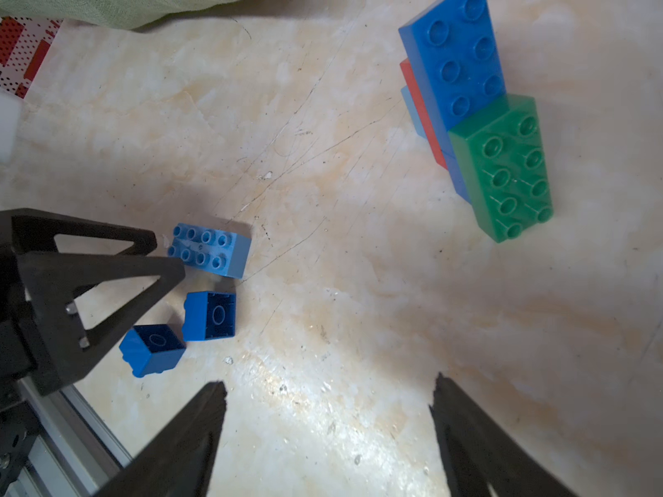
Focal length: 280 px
Query: Is the surface at column 151, row 360 less than 50 centimeters from the camera? Return a boolean.
Result: true
Query: How far would I have to move to get from the surface at column 255, row 173 to the surface at column 247, row 448 in a straight line? Answer in a sentence.
Result: The Euclidean distance from the surface at column 255, row 173 to the surface at column 247, row 448 measures 20.1 centimeters.
Query: Which of the surface at column 247, row 448 or the surface at column 255, row 173 is the shorter distance from the camera? Answer in a sentence.
Result: Out of the surface at column 247, row 448 and the surface at column 255, row 173, closest to the camera is the surface at column 247, row 448.
Query: How much distance lies between the surface at column 488, row 258 and the surface at column 242, row 160, point to point? Answer in a sentence.
Result: The real-world distance between the surface at column 488, row 258 and the surface at column 242, row 160 is approximately 21.2 centimeters.
Query: Tell me the distance between the surface at column 16, row 310 and the surface at column 303, row 409. Answer in a sentence.
Result: The surface at column 303, row 409 lies at a distance from the surface at column 16, row 310 of about 16.9 centimeters.
Query: 20 centimeters — is the surface at column 242, row 160 closer than that to the camera? Return a boolean.
Result: false
